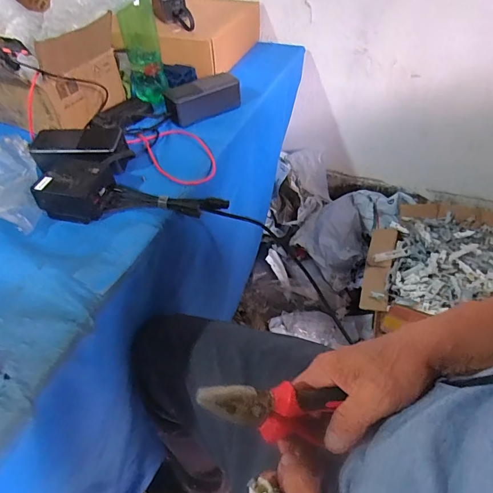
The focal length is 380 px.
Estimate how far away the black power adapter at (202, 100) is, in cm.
67.7
